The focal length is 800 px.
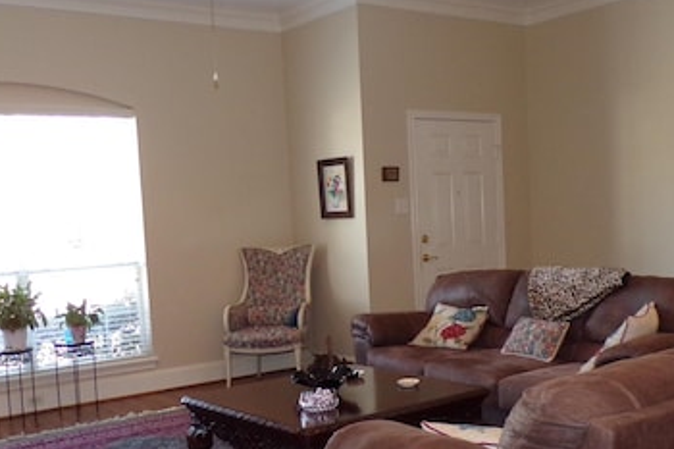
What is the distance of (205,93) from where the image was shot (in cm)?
607

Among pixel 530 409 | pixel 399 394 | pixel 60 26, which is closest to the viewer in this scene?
pixel 530 409

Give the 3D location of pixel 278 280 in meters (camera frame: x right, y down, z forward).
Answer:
(-0.44, 0.43, 6.06)

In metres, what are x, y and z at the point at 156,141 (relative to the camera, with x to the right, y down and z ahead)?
(-1.30, -0.59, 5.85)

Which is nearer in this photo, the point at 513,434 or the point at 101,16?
the point at 513,434

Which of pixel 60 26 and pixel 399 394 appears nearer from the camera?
pixel 399 394

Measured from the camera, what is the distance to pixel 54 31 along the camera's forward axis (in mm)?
5468

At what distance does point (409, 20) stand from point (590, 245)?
219 centimetres

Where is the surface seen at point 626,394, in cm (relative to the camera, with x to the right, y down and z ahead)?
(57, 33, 154)

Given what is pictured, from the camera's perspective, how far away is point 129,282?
229 inches

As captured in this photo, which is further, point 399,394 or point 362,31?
point 362,31

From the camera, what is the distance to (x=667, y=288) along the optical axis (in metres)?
3.79

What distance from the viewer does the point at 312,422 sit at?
2765 mm

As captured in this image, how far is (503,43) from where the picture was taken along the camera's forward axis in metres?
6.49

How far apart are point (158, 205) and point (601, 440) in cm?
476

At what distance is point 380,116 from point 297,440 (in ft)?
11.2

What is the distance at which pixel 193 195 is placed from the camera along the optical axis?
5993 millimetres

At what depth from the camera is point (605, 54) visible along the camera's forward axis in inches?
237

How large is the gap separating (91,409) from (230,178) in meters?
1.98

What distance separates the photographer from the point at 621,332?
3.56 meters

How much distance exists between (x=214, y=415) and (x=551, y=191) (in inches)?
163

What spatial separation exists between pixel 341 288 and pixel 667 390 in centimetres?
443

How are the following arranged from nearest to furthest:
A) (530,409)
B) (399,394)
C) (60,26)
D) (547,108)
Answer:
1. (530,409)
2. (399,394)
3. (60,26)
4. (547,108)
